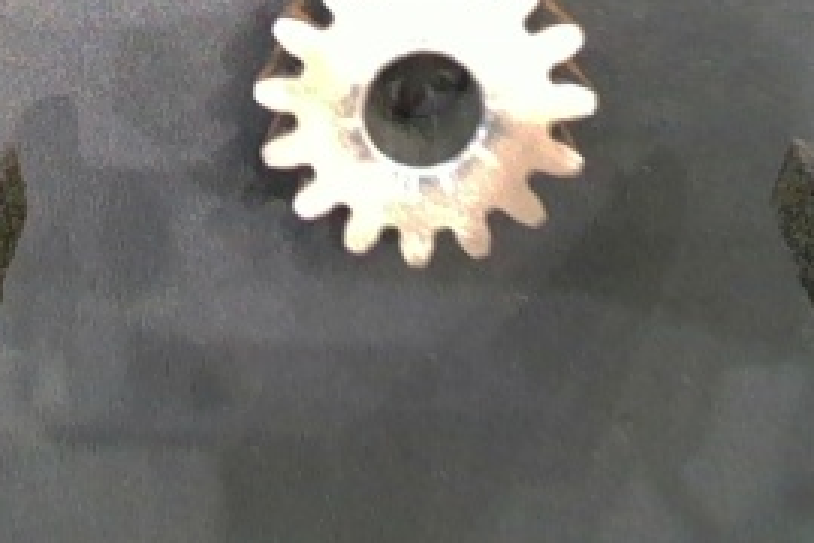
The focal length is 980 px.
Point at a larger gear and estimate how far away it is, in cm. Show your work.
Location: (420, 34)
Opposite edges: (293, 5), (532, 174)
Size in the image = √((532 − 293)² + (174 − 5)²) = 293 px
Physical size ≈ 3.7 cm
Distance = focal length × physical size / size in the image = 980 × 3.7 / 293 = 12.4 cm
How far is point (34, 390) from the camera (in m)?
0.17
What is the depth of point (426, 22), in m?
0.12
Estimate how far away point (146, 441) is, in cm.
17.4
